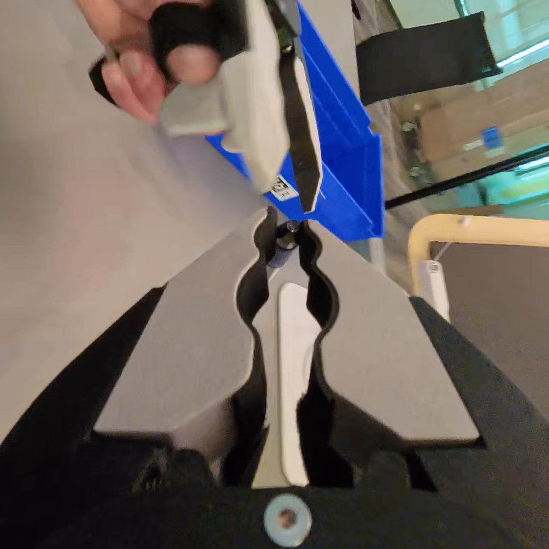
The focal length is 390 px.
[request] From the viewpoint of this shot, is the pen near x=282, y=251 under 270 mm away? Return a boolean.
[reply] true
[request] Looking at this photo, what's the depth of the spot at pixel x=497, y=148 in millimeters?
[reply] 3541 mm
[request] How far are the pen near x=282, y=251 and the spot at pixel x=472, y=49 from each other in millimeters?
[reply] 1378 mm
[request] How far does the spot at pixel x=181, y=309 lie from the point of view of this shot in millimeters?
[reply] 90 mm
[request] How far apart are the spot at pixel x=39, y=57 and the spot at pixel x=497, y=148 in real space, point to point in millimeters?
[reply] 4116 mm
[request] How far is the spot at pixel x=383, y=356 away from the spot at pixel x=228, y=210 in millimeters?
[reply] 372 mm
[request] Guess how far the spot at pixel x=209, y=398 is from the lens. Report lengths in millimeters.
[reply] 70 mm
